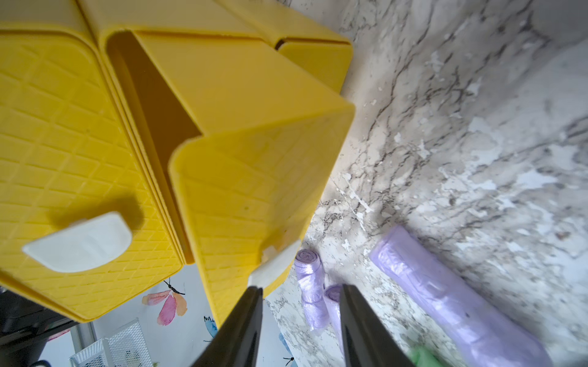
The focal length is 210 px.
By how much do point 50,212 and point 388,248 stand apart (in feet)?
0.66

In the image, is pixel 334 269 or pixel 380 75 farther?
pixel 334 269

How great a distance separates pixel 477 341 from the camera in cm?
12.5

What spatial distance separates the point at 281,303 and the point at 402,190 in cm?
44.7

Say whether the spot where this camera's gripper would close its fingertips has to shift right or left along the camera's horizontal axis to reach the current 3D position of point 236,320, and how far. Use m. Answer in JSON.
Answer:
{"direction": "left", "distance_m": 0.022}

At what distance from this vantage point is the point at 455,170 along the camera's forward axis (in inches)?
5.26

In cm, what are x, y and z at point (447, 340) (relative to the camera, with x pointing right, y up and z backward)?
(13.2, -12.8, -17.7)

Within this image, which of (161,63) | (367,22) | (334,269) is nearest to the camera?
(161,63)

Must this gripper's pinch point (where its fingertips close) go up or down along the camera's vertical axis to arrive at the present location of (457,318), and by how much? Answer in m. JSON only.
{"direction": "down", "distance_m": 0.031}

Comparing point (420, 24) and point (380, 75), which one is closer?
point (420, 24)

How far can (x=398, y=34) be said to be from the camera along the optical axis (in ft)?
0.44

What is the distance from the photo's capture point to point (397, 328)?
22.0 centimetres

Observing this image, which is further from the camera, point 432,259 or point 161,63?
point 432,259

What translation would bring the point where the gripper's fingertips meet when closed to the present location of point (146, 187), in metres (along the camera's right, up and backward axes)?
(-0.087, 0.048, -0.024)

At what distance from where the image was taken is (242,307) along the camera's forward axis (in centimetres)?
8.0

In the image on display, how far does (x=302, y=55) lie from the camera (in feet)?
0.41

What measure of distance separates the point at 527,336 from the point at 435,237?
0.07 metres

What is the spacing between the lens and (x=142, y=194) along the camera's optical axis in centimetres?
12.0

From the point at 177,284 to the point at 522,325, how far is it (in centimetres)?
72.3

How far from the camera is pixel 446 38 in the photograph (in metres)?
0.12

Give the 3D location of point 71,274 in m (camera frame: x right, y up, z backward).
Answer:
(-0.136, -0.052, -0.125)

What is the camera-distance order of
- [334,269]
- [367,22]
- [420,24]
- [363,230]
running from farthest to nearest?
1. [334,269]
2. [363,230]
3. [367,22]
4. [420,24]

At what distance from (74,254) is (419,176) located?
0.21m

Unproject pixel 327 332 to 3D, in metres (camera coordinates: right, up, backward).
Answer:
(0.055, -0.243, -0.355)

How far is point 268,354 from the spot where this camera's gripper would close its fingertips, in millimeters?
674

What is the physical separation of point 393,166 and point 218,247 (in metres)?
0.14

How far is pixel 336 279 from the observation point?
0.28m
